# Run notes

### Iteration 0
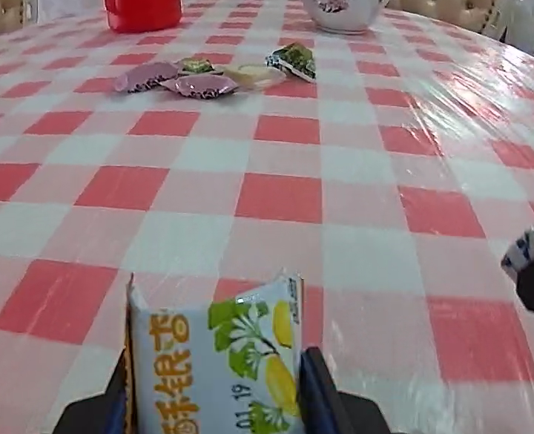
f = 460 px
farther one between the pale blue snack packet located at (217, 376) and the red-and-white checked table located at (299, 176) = red-and-white checked table
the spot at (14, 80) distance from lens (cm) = 55
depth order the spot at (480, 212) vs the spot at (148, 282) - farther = spot at (480, 212)

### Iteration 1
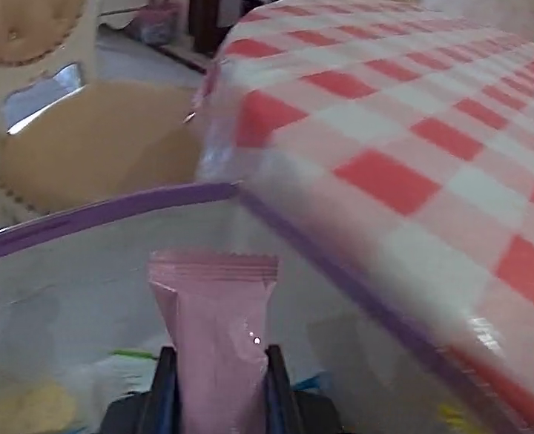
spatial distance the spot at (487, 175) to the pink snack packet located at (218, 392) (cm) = 29
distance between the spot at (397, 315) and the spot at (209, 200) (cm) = 13
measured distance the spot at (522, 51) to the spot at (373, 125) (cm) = 80
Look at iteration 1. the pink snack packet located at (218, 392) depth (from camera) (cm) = 10
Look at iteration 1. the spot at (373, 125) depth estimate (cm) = 35
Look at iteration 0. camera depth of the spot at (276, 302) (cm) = 11
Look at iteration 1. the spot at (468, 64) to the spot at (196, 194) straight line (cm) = 53
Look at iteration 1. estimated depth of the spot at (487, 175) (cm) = 32
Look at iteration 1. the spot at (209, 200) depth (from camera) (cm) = 27
